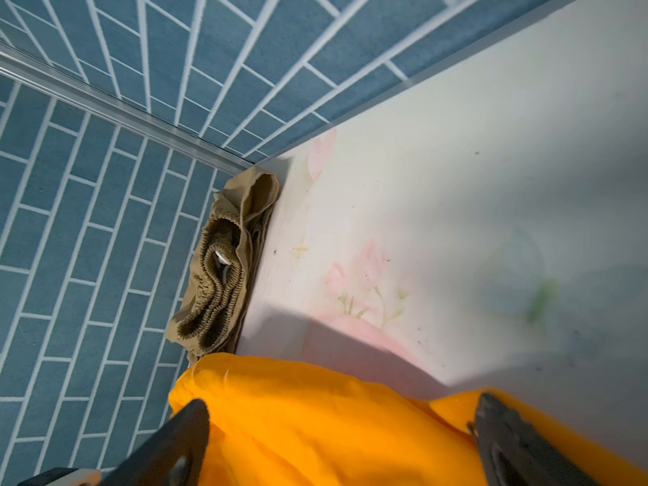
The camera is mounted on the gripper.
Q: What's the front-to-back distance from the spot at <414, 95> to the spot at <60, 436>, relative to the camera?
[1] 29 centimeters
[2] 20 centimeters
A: [1]
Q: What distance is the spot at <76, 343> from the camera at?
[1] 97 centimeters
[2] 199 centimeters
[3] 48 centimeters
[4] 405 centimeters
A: [3]
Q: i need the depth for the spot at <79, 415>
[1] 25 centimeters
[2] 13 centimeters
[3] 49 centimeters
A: [3]
